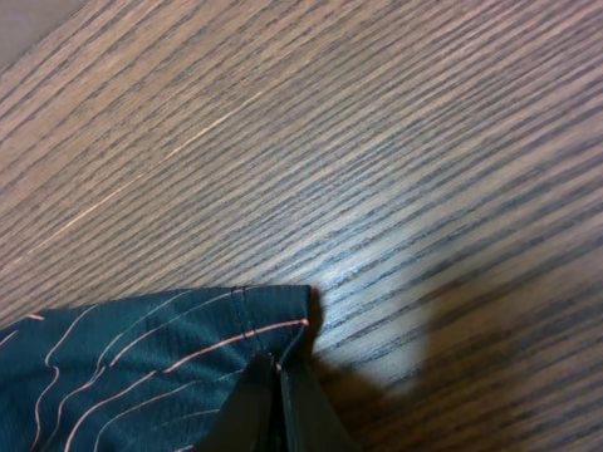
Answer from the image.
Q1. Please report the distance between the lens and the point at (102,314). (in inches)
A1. Somewhere near 4.6 in.

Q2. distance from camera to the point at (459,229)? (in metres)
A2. 0.097 m or so.

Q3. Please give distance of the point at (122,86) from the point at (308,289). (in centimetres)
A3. ~9.6 cm

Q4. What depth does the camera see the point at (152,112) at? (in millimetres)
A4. The point at (152,112) sits about 130 mm away.

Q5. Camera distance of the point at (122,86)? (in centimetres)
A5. The camera is 13.6 cm from the point at (122,86).

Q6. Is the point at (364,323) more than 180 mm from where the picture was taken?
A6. Nope.

